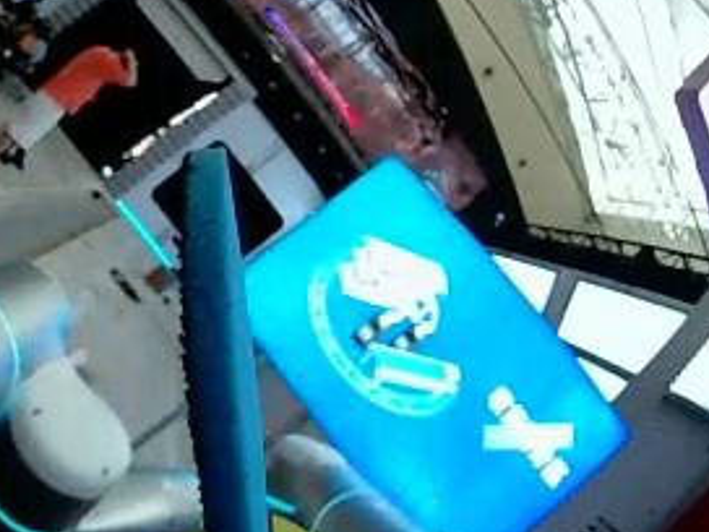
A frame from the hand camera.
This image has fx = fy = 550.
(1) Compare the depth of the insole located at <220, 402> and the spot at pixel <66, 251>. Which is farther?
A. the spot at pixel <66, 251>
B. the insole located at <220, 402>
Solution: A
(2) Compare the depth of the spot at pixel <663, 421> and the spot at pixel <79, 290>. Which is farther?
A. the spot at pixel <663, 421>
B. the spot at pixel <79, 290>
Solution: B
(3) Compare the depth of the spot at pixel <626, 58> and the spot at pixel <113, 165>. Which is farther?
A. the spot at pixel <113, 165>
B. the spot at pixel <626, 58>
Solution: A
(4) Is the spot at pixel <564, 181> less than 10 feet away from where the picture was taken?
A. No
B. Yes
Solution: A
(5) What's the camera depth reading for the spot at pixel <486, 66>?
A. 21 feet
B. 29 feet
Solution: A
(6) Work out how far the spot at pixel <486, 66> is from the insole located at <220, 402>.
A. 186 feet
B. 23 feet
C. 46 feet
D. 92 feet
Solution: B
